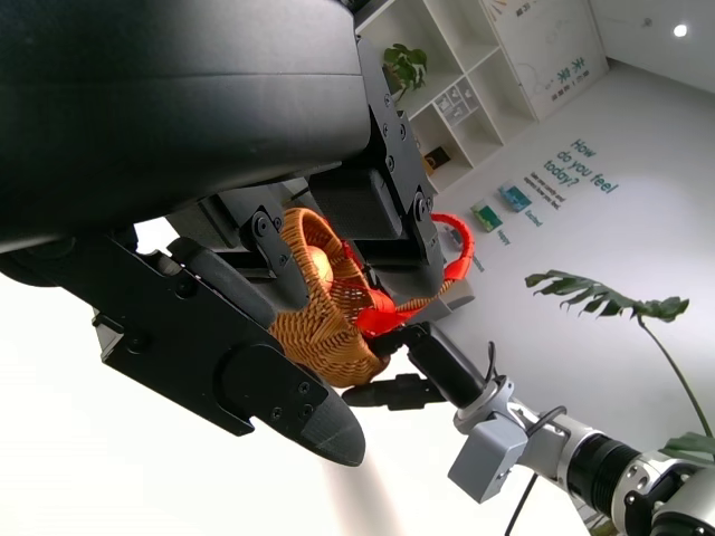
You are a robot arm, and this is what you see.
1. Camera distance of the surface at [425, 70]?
3.81 m
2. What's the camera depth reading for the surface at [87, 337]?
0.27 m
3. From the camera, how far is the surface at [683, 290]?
2.50 m
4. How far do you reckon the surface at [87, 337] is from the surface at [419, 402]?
0.27 m
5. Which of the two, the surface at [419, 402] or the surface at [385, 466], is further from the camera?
the surface at [385, 466]
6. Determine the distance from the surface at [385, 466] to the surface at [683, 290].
2.71 m
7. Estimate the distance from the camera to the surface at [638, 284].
2.66 m
